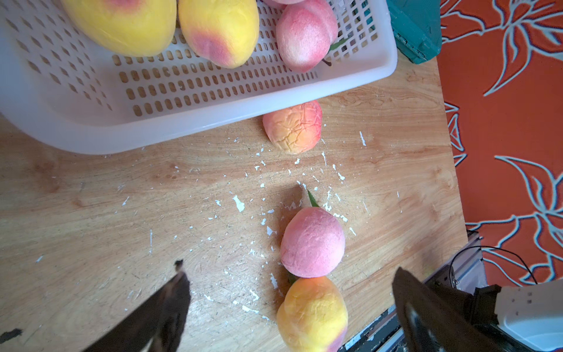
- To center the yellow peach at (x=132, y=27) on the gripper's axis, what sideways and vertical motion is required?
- You'd go 12 cm to the left and 11 cm up.
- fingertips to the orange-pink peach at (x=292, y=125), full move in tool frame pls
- The TCP reaches the orange-pink peach at (x=292, y=125) after a tool-frame translation of 1 cm to the right, 3 cm up and 16 cm forward.
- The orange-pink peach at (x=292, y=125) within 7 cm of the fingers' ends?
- no
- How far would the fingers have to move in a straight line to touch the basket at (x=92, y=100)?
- 18 cm.
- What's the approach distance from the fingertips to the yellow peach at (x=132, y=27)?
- About 12 cm.
